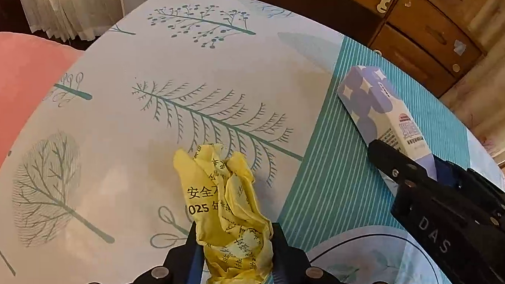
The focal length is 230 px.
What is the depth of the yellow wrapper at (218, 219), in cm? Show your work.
Real size ≈ 2.9 cm
Edge pixels: (196, 226), (259, 208)
Size in the image = √((259 - 196)² + (226 - 208)²) = 66 px
Depth = focal length × real size / size in the image = 230 × 2.9 / 66 = 10.1 cm
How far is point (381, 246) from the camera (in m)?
0.14
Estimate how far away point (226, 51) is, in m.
0.19
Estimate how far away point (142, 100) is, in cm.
16.8
